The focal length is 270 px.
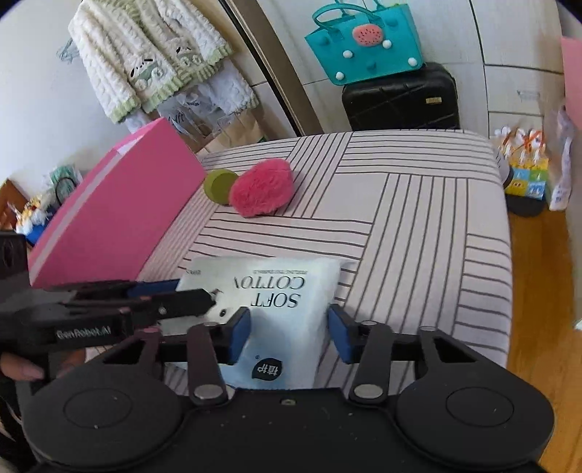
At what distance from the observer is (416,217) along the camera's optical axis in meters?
0.18

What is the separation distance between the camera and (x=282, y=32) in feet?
2.41

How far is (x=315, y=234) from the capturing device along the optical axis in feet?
0.69

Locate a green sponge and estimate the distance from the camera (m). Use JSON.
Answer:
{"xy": [218, 186], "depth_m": 0.271}

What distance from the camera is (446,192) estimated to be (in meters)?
0.18

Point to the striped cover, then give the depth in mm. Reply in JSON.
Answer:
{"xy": [418, 237], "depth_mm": 168}

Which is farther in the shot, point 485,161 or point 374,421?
point 485,161

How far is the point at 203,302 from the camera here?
0.18 metres

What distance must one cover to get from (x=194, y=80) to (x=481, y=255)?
111.6 centimetres

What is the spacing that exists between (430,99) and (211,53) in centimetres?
83.1

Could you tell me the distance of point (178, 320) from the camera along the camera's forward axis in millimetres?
186

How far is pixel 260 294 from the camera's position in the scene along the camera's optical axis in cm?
16.0

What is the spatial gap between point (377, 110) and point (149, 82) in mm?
795

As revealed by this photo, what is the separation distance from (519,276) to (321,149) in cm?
83.5

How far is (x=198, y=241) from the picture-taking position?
0.27 metres

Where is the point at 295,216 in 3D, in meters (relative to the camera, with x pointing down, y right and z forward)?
(-0.032, 0.006, 0.233)

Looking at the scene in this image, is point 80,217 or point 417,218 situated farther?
point 80,217

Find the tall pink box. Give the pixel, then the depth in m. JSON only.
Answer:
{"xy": [109, 218], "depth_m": 0.254}

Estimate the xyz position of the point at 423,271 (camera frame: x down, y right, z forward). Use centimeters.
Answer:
(1.1, 8.4, 15.3)

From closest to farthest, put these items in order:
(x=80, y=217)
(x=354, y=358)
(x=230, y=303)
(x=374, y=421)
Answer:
(x=374, y=421) → (x=354, y=358) → (x=230, y=303) → (x=80, y=217)

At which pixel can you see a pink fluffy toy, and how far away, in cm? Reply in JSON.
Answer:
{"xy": [262, 189], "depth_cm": 22.8}

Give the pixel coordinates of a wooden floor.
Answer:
(538, 273)
